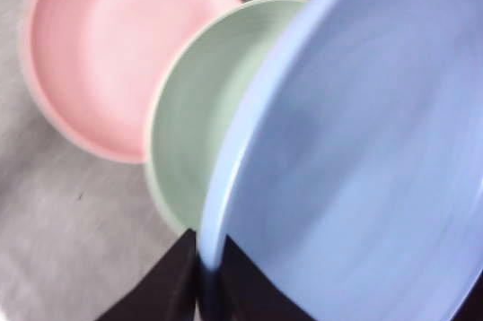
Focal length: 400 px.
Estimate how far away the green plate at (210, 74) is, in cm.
26.7
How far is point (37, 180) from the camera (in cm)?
46.6
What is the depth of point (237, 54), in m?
0.294
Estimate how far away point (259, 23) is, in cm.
28.5
